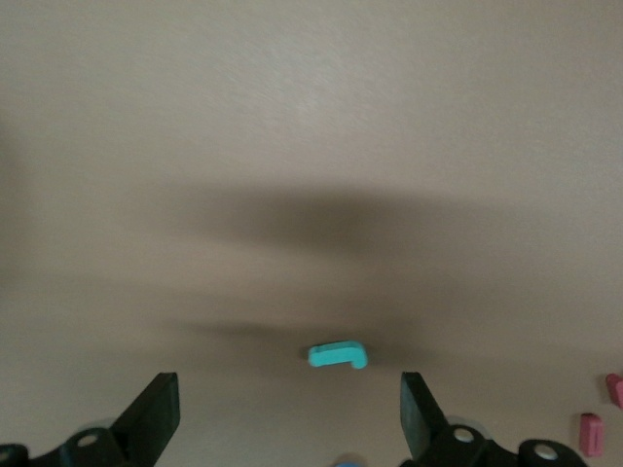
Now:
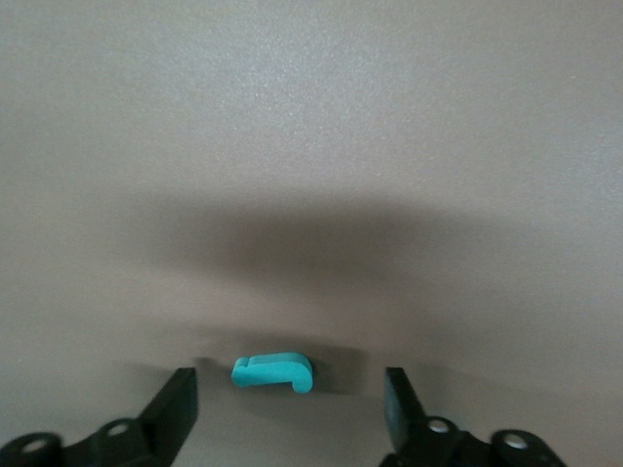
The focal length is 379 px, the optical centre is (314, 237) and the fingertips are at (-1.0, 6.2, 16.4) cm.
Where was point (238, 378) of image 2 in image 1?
[314, 361]
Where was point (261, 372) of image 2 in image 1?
[329, 356]
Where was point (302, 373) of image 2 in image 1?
[358, 354]
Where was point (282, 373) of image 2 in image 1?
[344, 356]
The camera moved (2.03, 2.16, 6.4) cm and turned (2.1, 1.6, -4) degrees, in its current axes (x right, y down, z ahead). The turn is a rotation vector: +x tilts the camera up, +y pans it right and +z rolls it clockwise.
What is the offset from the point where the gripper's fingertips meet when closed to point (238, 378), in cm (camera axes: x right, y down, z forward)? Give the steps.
Same point in image 1: (314, 361)
Lens distortion: small
Corrected for the turn = (314, 361) rotated by (-2.1, -1.6, 4) degrees = (294, 376)
Shift in x = 294 − 238 = 56 px
Pixels from centre = 294 − 314 = -20 px
Depth = (focal length × move right − pixels from centre × move ahead) / shift = (379 × 2.03 − (-20) × 6.4) / 56 = (769.37 − (-128)) / 56 = 897.37 / 56 = 16.0 cm
Right of the camera = (x − centre x) × depth / focal length = (238 − 314) × 16.0 / 379 = -3.2 cm
Down from the camera = (y − centre y) × depth / focal length = (378 − 237) × 16.0 / 379 = 6.0 cm
From the fingertips = (right, down, depth) − fingertips = (-3.2, 6.0, 16.0) − (-1.0, 6.2, 16.4) = (-2.2, -0.2, -0.4) cm
Between the fingers? maybe
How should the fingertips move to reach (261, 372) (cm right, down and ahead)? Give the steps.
Same point in image 1: (329, 356)
Lens distortion: small
Corrected for the turn = (329, 356) rotated by (-2.1, -1.6, 4) degrees = (310, 372)
Shift in x = 310 − 261 = 49 px
Pixels from centre = 310 − 314 = -4 px
Depth = (focal length × move right − pixels from centre × move ahead) / shift = (379 × 2.03 − (-4) × 6.4) / 49 = (769.37 − (-25.6)) / 49 = 794.97 / 49 = 16.2 cm
Right of the camera = (x − centre x) × depth / focal length = (261 − 314) × 16.2 / 379 = -2.3 cm
Down from the camera = (y − centre y) × depth / focal length = (372 − 237) × 16.2 / 379 = 5.8 cm
From the fingertips = (right, down, depth) − fingertips = (-2.3, 5.8, 16.2) − (-1.0, 6.2, 16.4) = (-1.3, -0.4, -0.2) cm
Between the fingers? yes
